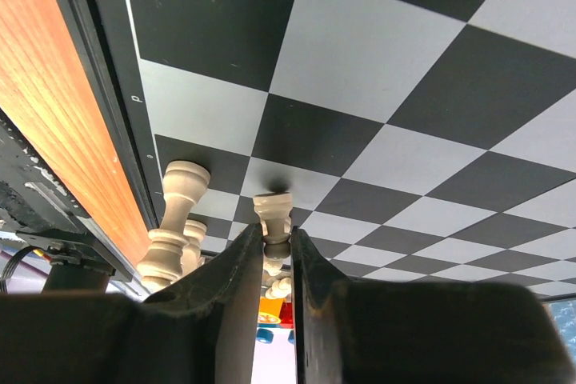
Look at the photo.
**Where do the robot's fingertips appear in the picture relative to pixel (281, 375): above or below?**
above

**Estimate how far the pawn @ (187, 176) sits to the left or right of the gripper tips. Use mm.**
34 millimetres left

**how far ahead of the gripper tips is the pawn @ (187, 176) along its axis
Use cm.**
0.8 centimetres

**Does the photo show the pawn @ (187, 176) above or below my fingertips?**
above

